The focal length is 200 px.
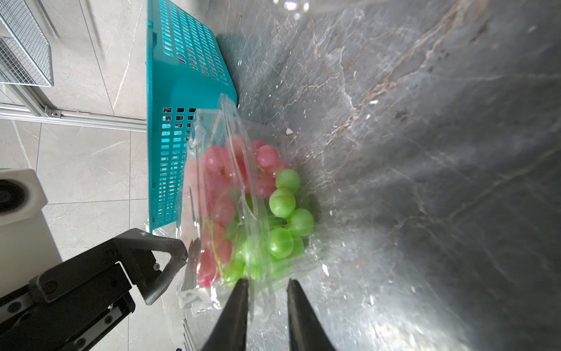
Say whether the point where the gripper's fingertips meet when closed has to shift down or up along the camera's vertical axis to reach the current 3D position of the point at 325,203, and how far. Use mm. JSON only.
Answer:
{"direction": "up", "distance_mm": 32}

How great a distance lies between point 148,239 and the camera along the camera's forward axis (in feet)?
0.561

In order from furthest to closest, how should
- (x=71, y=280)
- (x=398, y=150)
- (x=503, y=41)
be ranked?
1. (x=71, y=280)
2. (x=398, y=150)
3. (x=503, y=41)

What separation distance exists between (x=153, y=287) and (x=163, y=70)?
0.617ft

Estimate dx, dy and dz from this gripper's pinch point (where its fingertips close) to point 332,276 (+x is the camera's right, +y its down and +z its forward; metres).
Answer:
(0.042, 0.014, 0.039)

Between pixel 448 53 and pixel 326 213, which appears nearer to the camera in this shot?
pixel 448 53

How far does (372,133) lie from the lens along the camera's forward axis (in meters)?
0.110

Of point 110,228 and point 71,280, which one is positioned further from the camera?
point 110,228

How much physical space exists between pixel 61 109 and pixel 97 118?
3.75 inches

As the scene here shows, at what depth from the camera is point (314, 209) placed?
0.148 meters

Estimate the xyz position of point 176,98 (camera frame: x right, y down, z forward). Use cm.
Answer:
(-10.1, -7.8, 21.1)

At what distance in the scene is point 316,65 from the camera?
0.477 feet

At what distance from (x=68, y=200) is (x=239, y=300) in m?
0.870

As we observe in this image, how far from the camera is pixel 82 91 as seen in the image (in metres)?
0.601

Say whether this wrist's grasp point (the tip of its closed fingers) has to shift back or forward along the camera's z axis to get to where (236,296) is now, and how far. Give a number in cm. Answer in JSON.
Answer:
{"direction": "back", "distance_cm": 1.7}

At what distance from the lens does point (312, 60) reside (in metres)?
0.149

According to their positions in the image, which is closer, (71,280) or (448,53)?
(448,53)

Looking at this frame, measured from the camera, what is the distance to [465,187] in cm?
7.7

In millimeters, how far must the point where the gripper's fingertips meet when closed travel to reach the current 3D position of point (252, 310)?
19

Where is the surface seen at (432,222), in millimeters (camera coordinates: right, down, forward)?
(72, 19, 87)

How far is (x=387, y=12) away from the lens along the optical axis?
0.334 ft

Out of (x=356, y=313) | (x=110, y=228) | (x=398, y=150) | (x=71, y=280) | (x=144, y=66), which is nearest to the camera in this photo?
(x=398, y=150)

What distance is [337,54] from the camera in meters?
0.129

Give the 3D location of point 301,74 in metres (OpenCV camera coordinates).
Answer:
(0.025, -0.077, 0.160)

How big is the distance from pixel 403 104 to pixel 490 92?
0.029 m

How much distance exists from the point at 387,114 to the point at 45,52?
0.650 metres

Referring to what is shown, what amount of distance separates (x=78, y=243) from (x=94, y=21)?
2.007 feet
